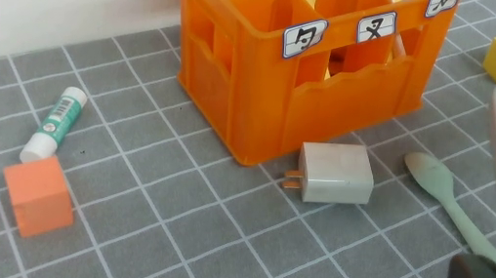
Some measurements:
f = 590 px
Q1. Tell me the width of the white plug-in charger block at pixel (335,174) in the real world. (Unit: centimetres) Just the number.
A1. 6.5

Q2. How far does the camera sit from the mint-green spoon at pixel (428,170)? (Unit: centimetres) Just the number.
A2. 51.6

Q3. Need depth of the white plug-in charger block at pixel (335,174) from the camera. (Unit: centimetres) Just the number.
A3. 46.5

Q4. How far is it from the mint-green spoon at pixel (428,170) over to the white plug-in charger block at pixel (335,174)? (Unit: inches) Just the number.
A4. 3.9

